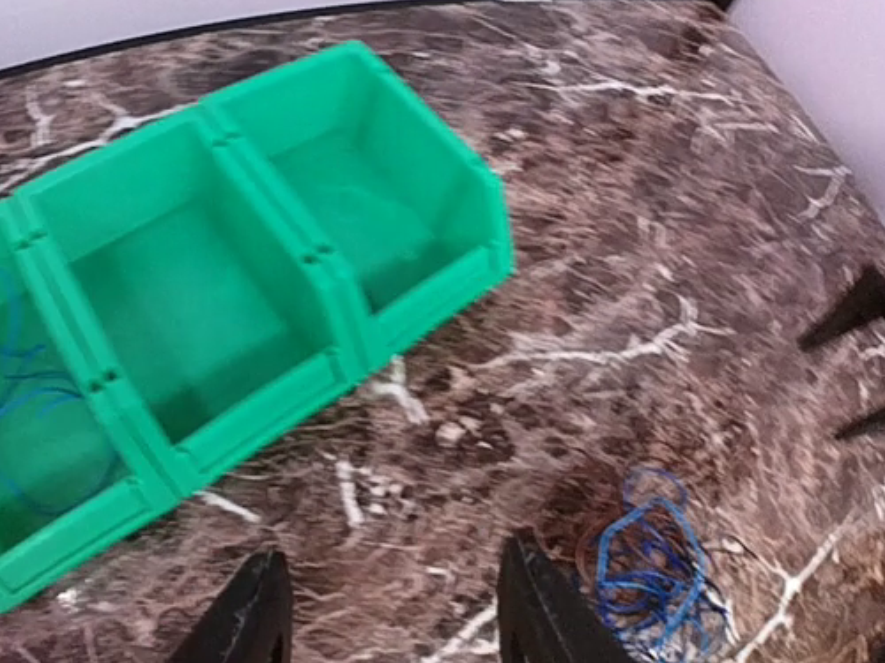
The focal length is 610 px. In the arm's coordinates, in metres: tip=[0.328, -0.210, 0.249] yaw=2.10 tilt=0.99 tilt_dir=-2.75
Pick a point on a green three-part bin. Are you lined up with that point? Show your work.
Green three-part bin: at (100, 342)
Spot straight below the gripper: (303, 586)
Error right in the image: about -0.104 m
Error up in the image: about 0.100 m
Image right, in the arm's axes = (cos(yaw), sin(yaw)) = (cos(2.10), sin(2.10)) = (-0.505, 0.863)
Image up, in the arm's axes = (-sin(yaw), cos(yaw)) = (-0.863, -0.505)
Move = error right * image right + error up * image up = -0.104 * (-0.505, 0.863) + 0.100 * (-0.863, -0.505) = (-0.034, -0.140) m
Goal = tip + move = (0.328, -0.210) + (-0.034, -0.140) = (0.294, -0.350) m
Length of the move = sqrt((-0.034)^2 + (-0.140)^2) = 0.144 m
Lined up (within 0.02 m)? 0.144 >= 0.02, so no
